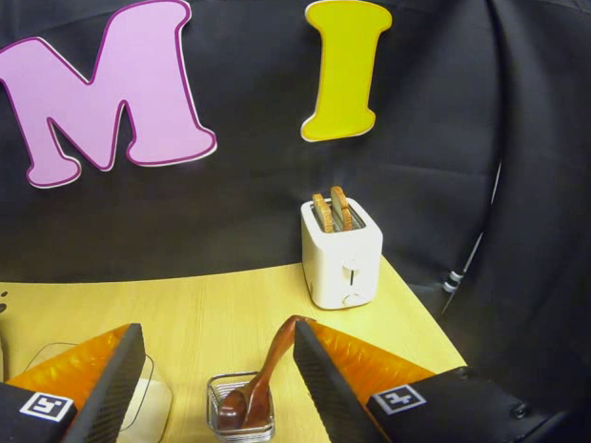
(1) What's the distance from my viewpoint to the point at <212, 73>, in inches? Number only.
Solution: 16.1
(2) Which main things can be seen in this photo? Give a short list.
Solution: Toaster with bread, brown utensil, wire basket, letters M and I, table, dark backdrop, gripper fingers
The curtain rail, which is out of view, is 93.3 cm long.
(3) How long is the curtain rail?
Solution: The curtain rail is 93.3 cm long.
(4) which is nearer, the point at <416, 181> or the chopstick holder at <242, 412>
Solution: chopstick holder at <242, 412>
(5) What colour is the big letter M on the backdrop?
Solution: Pinkish purple
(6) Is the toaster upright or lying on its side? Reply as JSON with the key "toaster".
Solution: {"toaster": "upright"}
